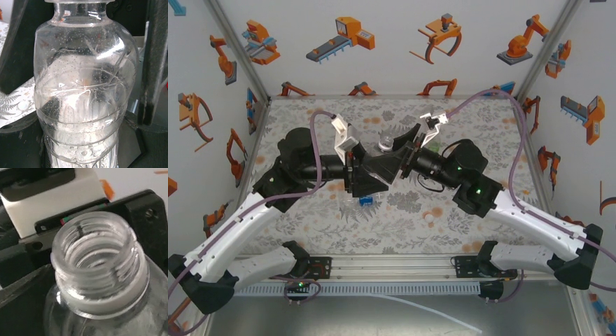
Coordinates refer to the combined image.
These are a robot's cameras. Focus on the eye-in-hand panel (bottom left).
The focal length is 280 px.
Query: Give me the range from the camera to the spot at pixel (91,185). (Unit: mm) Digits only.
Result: 168
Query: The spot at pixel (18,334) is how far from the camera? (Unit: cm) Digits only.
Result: 10.8
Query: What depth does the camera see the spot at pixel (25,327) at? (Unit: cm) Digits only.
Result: 11.5
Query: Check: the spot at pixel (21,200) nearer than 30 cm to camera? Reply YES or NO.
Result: YES
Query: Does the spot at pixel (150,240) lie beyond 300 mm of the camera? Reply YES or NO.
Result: NO
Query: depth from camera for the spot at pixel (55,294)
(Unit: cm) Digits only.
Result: 13.0
